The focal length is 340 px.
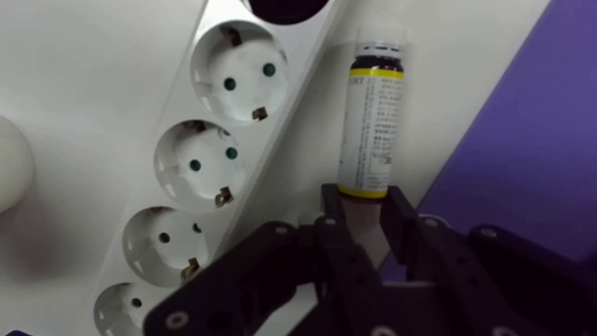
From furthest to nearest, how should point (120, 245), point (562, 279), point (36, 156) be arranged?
point (36, 156)
point (120, 245)
point (562, 279)

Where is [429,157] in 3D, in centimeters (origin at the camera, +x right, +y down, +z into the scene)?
(6.7, -0.6, 17.8)

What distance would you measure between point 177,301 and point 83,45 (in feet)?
0.521

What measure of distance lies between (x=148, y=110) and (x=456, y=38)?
0.161 m

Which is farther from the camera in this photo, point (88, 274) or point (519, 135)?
point (88, 274)

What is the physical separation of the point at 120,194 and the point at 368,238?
0.472ft

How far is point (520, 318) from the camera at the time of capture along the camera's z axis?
7.5 centimetres

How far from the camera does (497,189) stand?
177 mm

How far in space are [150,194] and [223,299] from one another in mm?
85

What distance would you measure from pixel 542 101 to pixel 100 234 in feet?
0.821

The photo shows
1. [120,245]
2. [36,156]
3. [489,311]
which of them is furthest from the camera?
[36,156]

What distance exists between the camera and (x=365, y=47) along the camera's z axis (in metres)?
0.153

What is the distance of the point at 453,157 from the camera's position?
0.176m

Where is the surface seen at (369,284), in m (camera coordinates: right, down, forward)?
(0.018, 0.029, 0.087)

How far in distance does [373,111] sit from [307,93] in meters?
0.040

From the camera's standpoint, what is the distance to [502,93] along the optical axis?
16.7 cm

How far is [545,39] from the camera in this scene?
161 mm

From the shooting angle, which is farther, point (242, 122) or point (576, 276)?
point (242, 122)

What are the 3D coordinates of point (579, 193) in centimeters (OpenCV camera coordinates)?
(14.1, 1.2, 17.3)

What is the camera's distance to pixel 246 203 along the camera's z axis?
167 millimetres

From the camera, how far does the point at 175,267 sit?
18.0 cm

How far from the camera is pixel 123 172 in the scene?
7.64 inches

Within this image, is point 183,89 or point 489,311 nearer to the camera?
point 489,311
